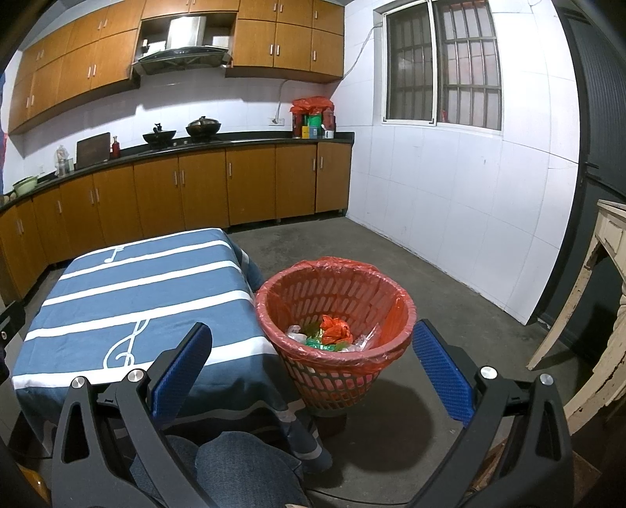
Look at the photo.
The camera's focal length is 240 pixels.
Tell me how far into the scene point <233, 401> sits, measured from the camera. Roughly is fine. -> 28 centimeters.
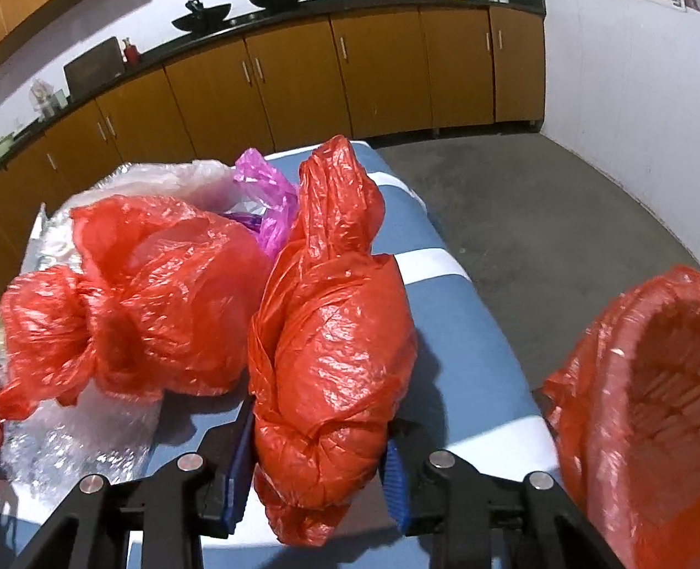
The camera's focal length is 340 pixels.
Tell me how far into the scene point <601, 384> sits, measured from the camera. Roughly is fine. -> 13 centimeters.
